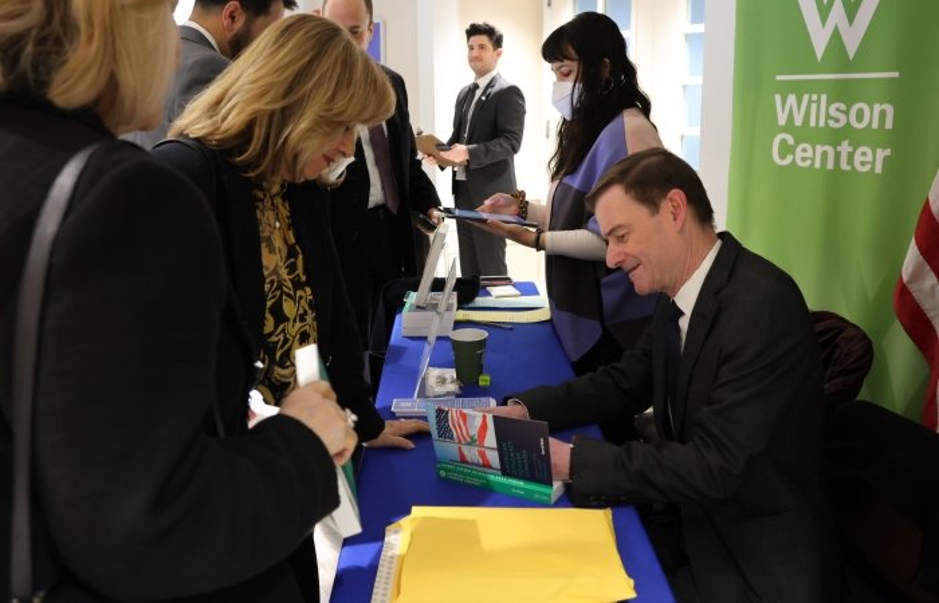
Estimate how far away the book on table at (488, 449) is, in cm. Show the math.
Opposite edges: (436, 462), (563, 485)
Real size ≈ 22.1 cm
Size in pixels = √((563 − 436)² + (485 − 462)²) = 129 px
Focal length ≈ 780 px
Distance = focal length × real size / size in pixels = 780 × 22.1 / 129 = 133.6 cm
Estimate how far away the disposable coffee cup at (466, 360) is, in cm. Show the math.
Opposite edges: (469, 327), (469, 386)
Real size ≈ 14.5 cm
Size in pixels = 386 − 327 = 59 px
Distance = focal length × real size / size in pixels = 780 × 14.5 / 59 = 191.7 cm
